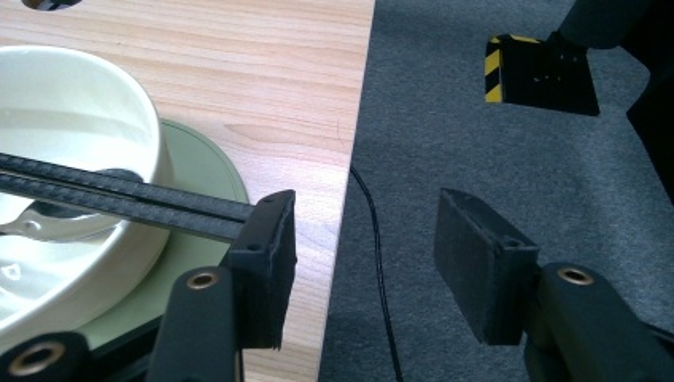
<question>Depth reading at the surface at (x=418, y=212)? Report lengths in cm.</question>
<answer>94.1</answer>
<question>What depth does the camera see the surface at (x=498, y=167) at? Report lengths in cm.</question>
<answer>101.8</answer>
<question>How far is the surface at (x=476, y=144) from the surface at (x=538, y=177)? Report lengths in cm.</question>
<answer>20.0</answer>
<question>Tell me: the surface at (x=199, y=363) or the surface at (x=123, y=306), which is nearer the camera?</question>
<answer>surface at (x=199, y=363)</answer>
